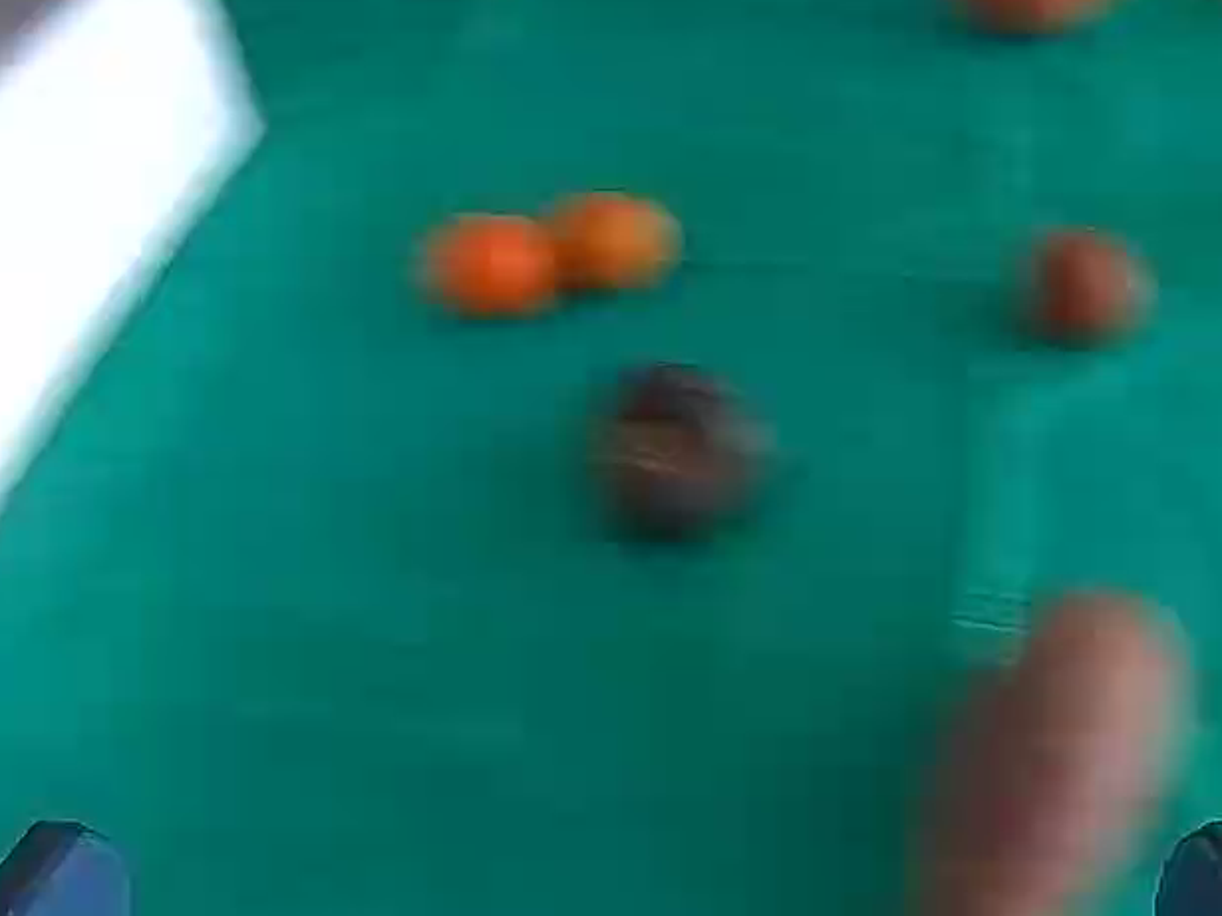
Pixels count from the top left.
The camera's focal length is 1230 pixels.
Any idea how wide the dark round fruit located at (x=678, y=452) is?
Somewhere near 0.039 m.
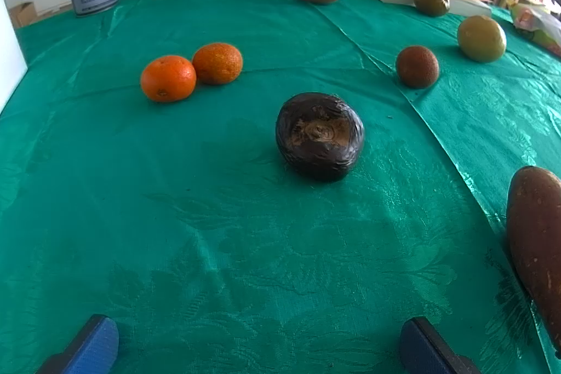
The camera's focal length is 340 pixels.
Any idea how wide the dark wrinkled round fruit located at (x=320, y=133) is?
Somewhere near 0.041 m.
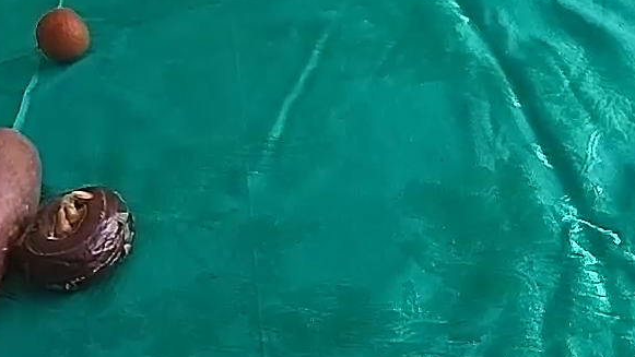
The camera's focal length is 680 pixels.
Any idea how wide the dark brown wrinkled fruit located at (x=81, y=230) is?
Somewhere near 0.045 m.
